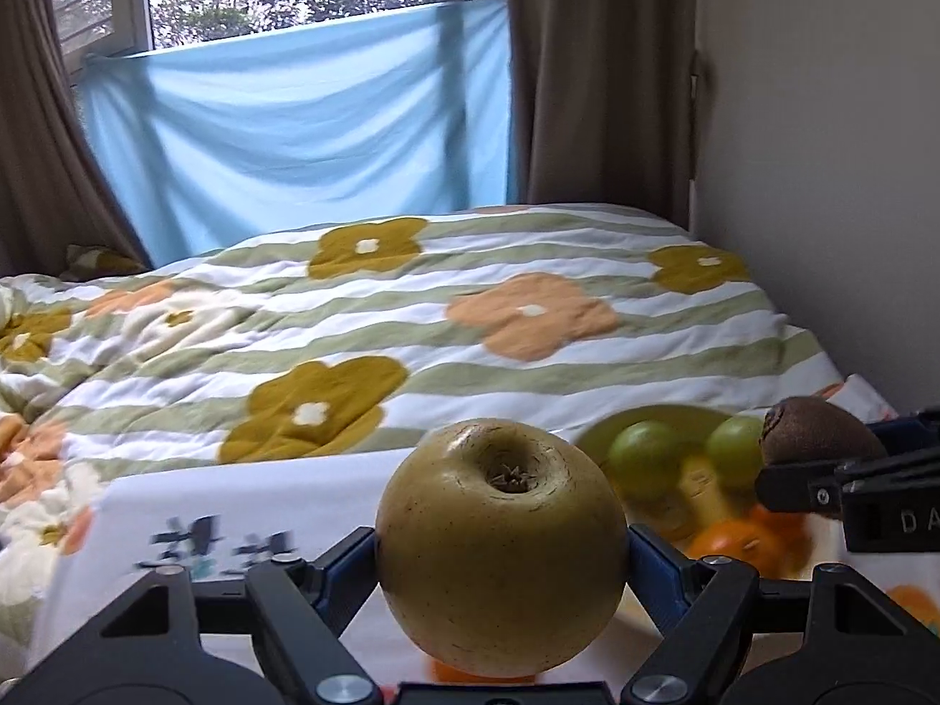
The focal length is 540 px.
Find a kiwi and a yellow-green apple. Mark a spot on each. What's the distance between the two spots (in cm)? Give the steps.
Kiwi: at (819, 436), depth: about 17.7 cm
Yellow-green apple: at (501, 549), depth: about 11.4 cm
Difference in the image plane: about 12.2 cm
Depth difference = 17.7 - 11.4 = 6.3 cm
Total distance = sqrt(difference in the image plane^2 + depth difference^2) = sqrt(12.2^2 + 6.3^2) = 13.7 cm
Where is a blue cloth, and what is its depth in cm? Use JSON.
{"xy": [312, 118], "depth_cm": 130.9}
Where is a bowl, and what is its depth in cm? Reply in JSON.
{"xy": [598, 440], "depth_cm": 38.0}
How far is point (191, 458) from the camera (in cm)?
69.3
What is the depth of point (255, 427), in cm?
74.2
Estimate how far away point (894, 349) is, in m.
0.808
